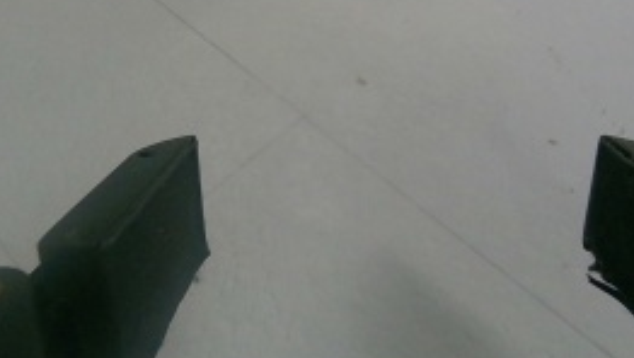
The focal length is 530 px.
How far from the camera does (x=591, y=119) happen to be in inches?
6.87

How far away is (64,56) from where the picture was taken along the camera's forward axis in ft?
0.636

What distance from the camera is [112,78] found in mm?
188

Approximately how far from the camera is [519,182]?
0.163 meters

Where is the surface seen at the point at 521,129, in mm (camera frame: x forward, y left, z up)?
(173, -69, 17)

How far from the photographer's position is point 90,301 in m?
0.069

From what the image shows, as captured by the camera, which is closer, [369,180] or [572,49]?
[369,180]

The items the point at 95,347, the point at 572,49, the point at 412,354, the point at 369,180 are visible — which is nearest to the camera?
the point at 95,347

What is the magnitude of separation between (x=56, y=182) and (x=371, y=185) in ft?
0.319

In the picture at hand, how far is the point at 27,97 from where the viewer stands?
18.5 cm

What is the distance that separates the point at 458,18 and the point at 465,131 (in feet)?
0.182

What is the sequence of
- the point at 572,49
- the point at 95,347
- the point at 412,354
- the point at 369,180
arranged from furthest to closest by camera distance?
1. the point at 572,49
2. the point at 369,180
3. the point at 412,354
4. the point at 95,347

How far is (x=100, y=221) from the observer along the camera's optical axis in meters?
0.072

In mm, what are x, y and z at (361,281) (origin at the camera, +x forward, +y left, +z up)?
(148, -13, -28)

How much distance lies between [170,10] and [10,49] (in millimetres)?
59

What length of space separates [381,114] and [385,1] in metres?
0.058

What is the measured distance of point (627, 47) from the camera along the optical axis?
0.628 ft

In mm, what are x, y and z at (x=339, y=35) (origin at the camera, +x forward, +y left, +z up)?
(197, -9, 55)

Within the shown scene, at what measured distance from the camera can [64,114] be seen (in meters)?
0.180

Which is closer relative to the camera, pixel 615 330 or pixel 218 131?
pixel 615 330

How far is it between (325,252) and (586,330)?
73 mm

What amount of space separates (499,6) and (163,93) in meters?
0.134

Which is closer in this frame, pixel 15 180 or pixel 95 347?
pixel 95 347
